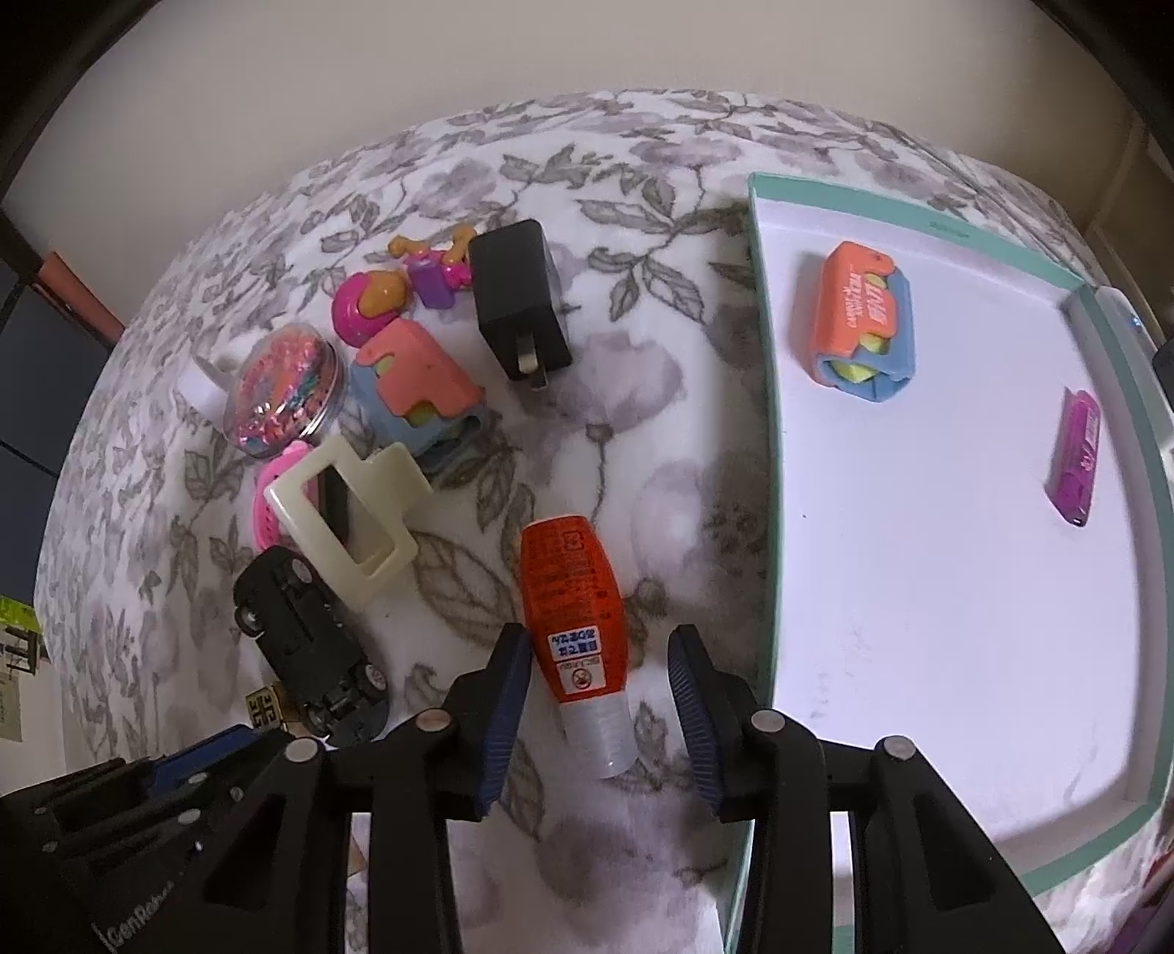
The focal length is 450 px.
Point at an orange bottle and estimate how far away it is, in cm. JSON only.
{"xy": [572, 604], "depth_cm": 11.7}
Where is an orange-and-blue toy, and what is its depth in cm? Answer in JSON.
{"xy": [862, 336], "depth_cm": 12.6}
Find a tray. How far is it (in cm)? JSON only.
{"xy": [943, 610], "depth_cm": 11.3}
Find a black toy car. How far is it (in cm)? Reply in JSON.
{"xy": [283, 601], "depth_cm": 12.1}
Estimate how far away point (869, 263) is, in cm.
13.5
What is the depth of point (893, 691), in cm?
10.9
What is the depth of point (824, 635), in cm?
11.9
